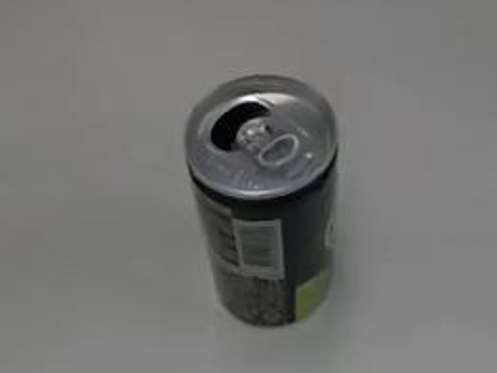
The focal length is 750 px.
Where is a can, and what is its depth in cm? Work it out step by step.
Pixel: (263, 202)
Endpoints: (195, 200), (334, 200)
Apparent size = 334 - 195 = 139 px
Physical size ≈ 4.8 cm
Depth = focal length · physical size / apparent size = 750 · 4.8 / 139 = 25.9 cm
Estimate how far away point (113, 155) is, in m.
0.386
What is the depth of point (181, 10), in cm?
42.5
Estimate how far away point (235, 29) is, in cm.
41.2
